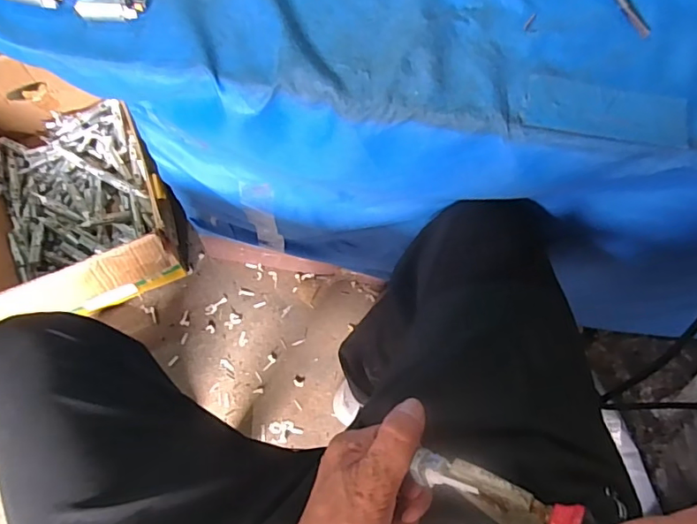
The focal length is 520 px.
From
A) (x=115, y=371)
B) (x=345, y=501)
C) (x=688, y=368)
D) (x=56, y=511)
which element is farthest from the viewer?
(x=688, y=368)

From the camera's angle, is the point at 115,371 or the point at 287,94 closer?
the point at 287,94

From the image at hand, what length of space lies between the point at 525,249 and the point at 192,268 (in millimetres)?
667

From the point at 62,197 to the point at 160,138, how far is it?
0.505m

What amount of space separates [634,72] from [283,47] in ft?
0.837

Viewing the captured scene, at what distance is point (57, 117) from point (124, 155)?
6.06 inches

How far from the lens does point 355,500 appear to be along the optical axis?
0.913 feet

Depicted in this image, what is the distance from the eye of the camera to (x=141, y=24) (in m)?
0.373

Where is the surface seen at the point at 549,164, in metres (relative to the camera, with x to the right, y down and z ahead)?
(0.150, -0.072, 0.393)

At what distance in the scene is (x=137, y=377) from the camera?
0.455m

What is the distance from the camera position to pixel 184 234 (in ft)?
3.242

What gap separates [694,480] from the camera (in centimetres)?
81.8

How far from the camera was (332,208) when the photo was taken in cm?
64.2

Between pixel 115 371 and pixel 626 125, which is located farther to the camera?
pixel 115 371

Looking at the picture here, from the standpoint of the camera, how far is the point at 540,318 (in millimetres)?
453

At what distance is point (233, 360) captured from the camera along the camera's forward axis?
0.926 m

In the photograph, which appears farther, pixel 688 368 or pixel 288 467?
pixel 688 368

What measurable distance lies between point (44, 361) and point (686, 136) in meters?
0.513

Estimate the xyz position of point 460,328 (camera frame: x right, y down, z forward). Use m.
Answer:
(0.092, 0.055, 0.428)

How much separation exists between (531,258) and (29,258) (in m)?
0.857

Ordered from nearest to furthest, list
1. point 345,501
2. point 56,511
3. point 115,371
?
point 345,501, point 56,511, point 115,371

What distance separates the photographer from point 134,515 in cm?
35.4

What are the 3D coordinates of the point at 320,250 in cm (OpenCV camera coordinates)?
(-4.3, -1.7, 78.0)
